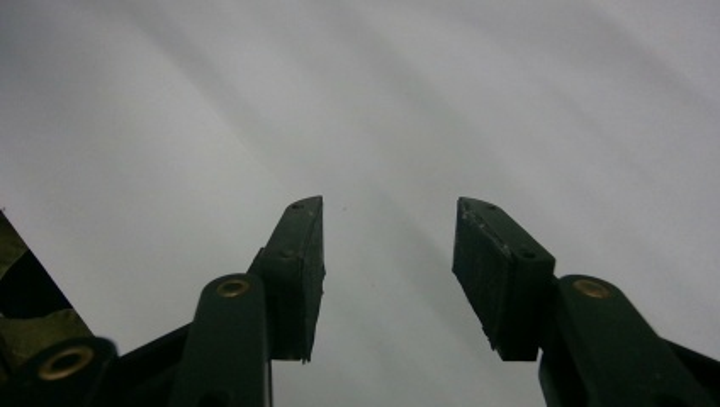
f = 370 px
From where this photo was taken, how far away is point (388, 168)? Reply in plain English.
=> Estimated at 7.9in.
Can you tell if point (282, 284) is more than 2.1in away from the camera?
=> Yes.
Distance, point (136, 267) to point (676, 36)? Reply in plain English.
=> 13.0in or so.
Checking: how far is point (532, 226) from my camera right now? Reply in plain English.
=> Point (532, 226) sits about 7.7in away.
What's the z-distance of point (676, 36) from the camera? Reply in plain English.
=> About 8.5in.
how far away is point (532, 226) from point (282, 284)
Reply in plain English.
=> 6.5in
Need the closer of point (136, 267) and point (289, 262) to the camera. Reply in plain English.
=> point (289, 262)
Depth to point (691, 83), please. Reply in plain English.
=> Roughly 8.3in.
